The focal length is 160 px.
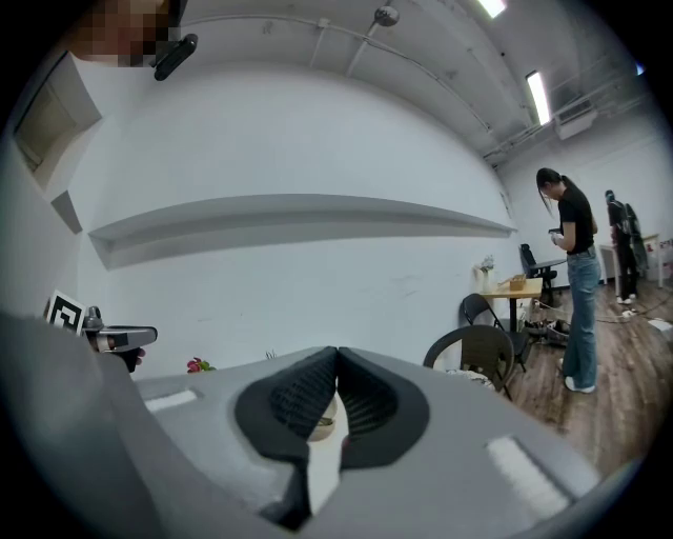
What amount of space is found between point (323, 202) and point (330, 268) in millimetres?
319

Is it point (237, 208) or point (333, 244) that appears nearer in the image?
point (237, 208)

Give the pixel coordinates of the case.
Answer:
(321,422)

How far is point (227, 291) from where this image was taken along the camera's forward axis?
589mm

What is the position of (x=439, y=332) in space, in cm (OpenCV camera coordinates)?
(74.1, 47.2, 100.6)

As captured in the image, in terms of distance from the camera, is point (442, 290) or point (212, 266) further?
point (442, 290)

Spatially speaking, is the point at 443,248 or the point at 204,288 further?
the point at 443,248

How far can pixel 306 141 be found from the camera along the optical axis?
26.18 inches

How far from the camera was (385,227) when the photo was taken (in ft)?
3.110

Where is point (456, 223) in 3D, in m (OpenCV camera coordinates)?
(1.177, -0.440, 1.330)

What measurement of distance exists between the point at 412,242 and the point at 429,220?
0.328 metres

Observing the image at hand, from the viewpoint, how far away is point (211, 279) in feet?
1.868

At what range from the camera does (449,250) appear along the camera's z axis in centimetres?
119.5

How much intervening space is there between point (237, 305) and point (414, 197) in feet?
3.635

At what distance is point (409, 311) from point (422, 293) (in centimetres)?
16.8

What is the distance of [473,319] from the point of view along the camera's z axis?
39.59 inches

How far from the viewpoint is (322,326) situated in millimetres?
715

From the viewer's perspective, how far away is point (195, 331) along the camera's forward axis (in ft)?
1.663
